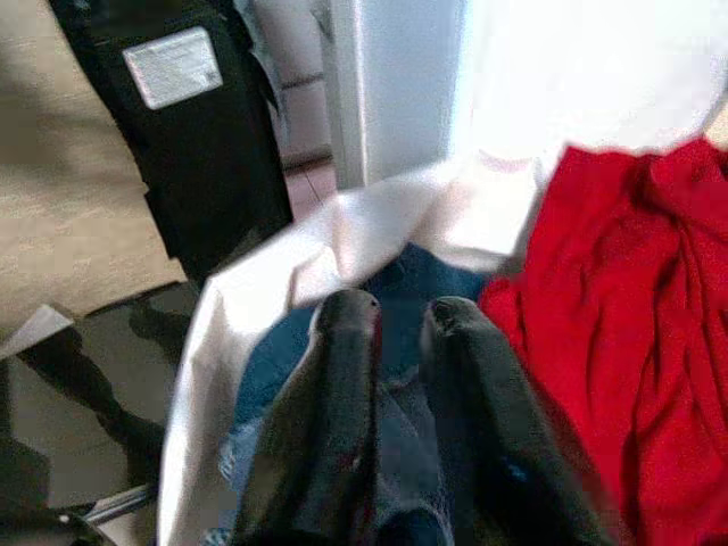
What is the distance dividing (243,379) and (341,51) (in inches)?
10.04

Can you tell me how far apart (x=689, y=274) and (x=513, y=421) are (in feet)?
0.687

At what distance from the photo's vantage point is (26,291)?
41.1 centimetres

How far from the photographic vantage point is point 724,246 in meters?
0.219

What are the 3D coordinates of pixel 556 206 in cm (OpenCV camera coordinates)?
(10.7, -3.4, 25.5)

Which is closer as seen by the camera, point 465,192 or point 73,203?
point 465,192

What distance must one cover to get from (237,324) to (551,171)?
20.1 centimetres

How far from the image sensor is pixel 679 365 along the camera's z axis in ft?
0.667

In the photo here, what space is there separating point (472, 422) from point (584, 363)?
0.178 metres

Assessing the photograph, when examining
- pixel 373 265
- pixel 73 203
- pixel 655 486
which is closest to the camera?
pixel 655 486

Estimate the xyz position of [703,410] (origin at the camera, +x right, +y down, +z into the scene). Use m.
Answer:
(0.143, 0.060, 0.192)

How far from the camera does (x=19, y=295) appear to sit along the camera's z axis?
1.343 ft

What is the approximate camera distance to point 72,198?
38.0cm

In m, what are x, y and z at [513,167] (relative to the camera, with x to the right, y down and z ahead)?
(0.091, -0.060, 0.277)

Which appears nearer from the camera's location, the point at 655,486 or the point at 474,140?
the point at 655,486

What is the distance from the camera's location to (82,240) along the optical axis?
1.342 ft

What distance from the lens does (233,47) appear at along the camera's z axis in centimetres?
37.2

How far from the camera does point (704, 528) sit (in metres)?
0.169

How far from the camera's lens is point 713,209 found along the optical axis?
220 mm

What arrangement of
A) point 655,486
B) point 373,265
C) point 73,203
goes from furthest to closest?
point 73,203 > point 373,265 > point 655,486

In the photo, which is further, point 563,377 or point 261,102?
point 261,102

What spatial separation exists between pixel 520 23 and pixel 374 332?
21.8 cm

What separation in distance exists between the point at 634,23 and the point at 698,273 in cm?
14.8
